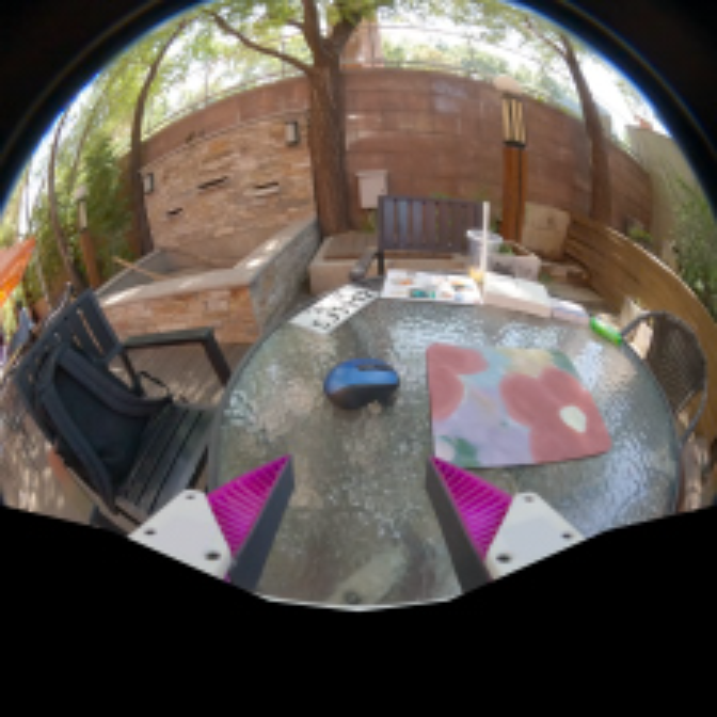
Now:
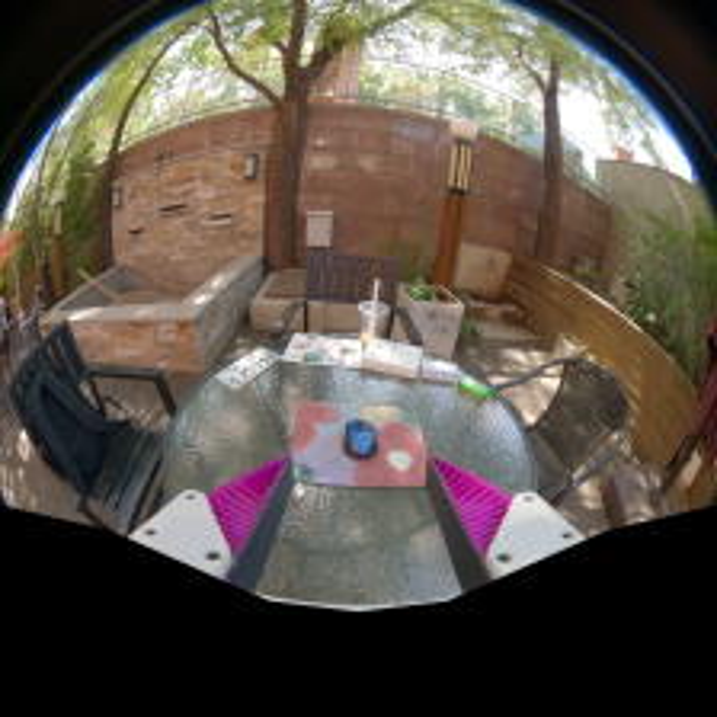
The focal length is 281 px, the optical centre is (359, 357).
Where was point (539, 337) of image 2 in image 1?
[604, 299]
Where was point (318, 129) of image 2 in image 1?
[355, 93]
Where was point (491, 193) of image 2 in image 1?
[542, 151]
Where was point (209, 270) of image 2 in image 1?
[260, 238]
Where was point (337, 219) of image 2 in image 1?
[391, 179]
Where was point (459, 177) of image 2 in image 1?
[515, 130]
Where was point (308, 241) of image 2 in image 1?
[363, 203]
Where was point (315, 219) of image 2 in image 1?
[367, 180]
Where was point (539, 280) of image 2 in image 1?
[599, 239]
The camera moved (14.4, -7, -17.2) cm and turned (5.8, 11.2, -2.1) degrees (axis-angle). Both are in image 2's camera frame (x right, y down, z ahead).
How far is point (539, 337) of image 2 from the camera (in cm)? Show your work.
In image 1: (604, 299)
Lens distortion: too large to triangulate
Depth by eye: about 287.7 cm
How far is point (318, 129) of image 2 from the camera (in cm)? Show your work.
In image 1: (355, 93)
Lens distortion: too large to triangulate
Depth by eye: about 250.7 cm
